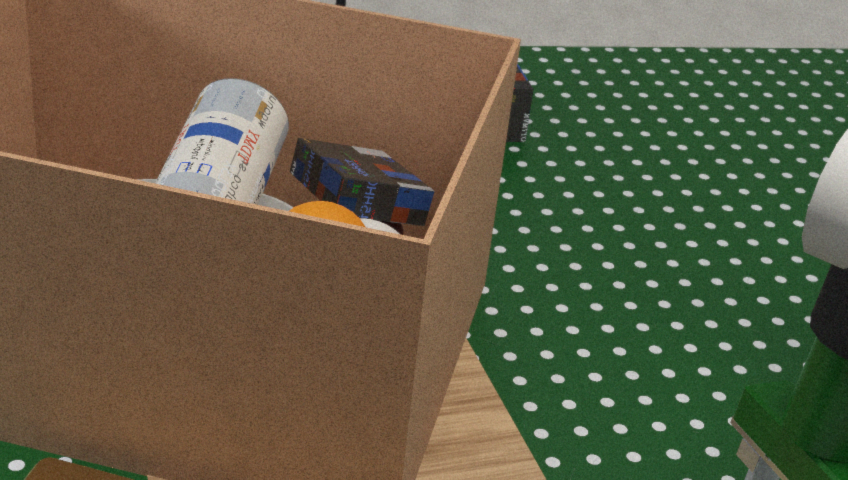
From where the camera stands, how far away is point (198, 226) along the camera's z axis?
0.725 m

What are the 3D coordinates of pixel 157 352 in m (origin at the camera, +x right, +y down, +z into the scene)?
(-0.162, 0.068, 0.781)

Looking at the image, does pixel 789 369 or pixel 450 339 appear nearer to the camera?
pixel 450 339

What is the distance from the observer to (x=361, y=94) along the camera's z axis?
39.17 inches

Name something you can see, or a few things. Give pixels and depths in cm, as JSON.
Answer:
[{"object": "box", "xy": [361, 181], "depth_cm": 88.7}]

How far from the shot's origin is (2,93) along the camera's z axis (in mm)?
1016

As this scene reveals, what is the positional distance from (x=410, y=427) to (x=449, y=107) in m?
0.300

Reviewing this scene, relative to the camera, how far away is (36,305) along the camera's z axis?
2.572ft

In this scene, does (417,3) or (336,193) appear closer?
(336,193)

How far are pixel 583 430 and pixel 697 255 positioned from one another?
0.279 m

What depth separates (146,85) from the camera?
1.036 meters

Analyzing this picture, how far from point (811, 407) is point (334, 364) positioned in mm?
271

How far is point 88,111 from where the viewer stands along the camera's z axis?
1.061m

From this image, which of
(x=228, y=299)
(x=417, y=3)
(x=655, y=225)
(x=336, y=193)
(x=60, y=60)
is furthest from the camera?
(x=417, y=3)

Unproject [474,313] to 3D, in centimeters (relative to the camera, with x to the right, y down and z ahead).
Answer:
(4.0, 5.9, 102.6)

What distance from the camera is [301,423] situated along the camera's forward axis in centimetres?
78.3

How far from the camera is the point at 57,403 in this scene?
82.2 centimetres

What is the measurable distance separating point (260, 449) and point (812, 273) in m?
0.559
